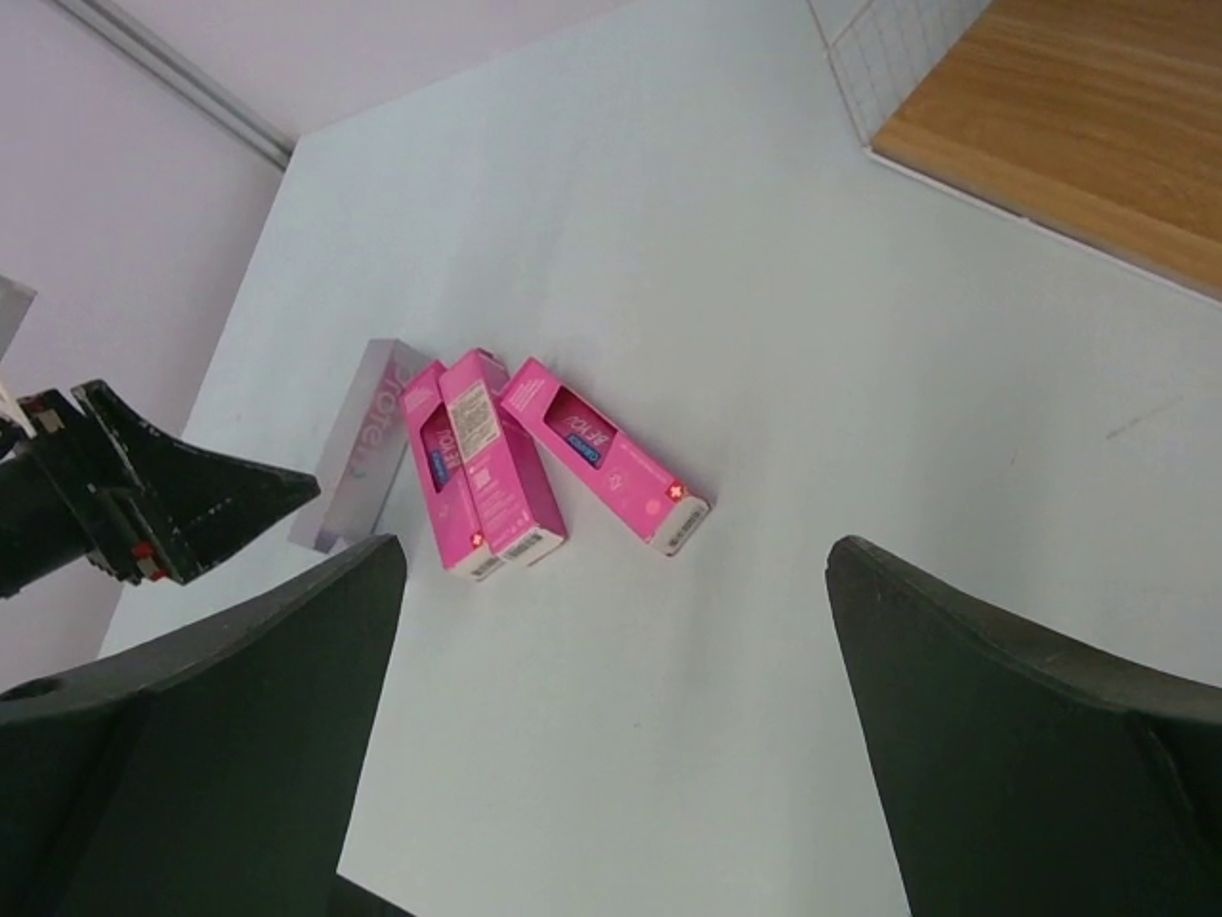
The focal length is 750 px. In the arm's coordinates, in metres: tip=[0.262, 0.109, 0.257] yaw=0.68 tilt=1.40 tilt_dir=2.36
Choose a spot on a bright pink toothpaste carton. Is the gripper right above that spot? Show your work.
Bright pink toothpaste carton: at (652, 497)
Spot straight below the gripper: (908, 710)
Error right in the picture ~ -0.106 m
Error up in the picture ~ 0.114 m
Picture right, in the arm's axes = (cos(yaw), sin(yaw)) = (cos(0.68), sin(0.68)) = (0.778, 0.629)
Picture up, in the arm's axes = (-sin(yaw), cos(yaw)) = (-0.629, 0.778)
Move = error right * picture right + error up * picture up = -0.106 * (0.778, 0.629) + 0.114 * (-0.629, 0.778) = (-0.154, 0.022) m
Goal = tip + move = (0.262, 0.109) + (-0.154, 0.022) = (0.108, 0.131) m
Distance to move = sqrt((-0.154)**2 + 0.022**2) = 0.156 m
Lined up (within 0.02 m)? 0.156 >= 0.02, so no
